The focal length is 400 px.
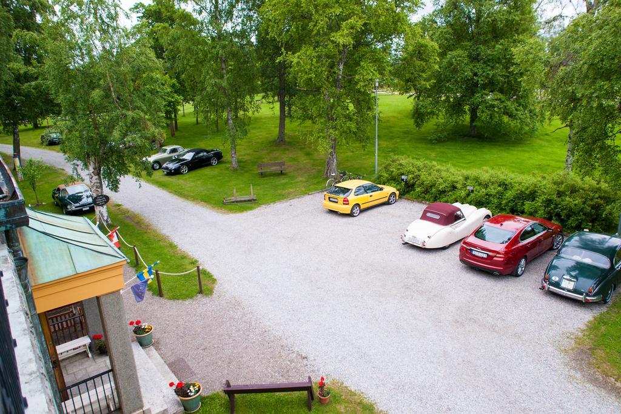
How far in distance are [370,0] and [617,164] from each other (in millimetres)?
14338

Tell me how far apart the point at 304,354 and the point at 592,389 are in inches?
249

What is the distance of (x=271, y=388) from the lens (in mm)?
8172

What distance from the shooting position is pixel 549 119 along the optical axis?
17.2 meters

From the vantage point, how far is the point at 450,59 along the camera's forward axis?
3036cm

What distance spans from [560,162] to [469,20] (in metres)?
13.0

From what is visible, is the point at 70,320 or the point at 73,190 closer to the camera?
the point at 70,320

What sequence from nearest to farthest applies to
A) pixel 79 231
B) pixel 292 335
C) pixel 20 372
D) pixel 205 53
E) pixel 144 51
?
1. pixel 20 372
2. pixel 79 231
3. pixel 292 335
4. pixel 144 51
5. pixel 205 53

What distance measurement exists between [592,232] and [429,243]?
5359 mm

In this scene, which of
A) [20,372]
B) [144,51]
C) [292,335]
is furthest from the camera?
[144,51]

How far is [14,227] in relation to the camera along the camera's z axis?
12.1 feet

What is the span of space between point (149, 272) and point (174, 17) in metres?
19.2

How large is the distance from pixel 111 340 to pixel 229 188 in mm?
17726

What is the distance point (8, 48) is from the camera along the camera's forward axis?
22859 millimetres

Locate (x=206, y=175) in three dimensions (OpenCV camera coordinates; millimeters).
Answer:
(-7099, -2153, 27641)

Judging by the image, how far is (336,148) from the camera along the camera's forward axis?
33.5 metres

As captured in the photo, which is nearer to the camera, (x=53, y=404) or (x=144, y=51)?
(x=53, y=404)

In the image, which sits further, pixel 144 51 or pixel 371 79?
pixel 371 79

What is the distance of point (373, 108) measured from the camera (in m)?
24.9

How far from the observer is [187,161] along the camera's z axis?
28500mm

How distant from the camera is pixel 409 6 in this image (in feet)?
71.9

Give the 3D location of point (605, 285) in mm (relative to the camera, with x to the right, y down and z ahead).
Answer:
(8180, 2169, 11227)

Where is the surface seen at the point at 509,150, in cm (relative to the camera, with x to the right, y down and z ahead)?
(1480, -423, 3008)
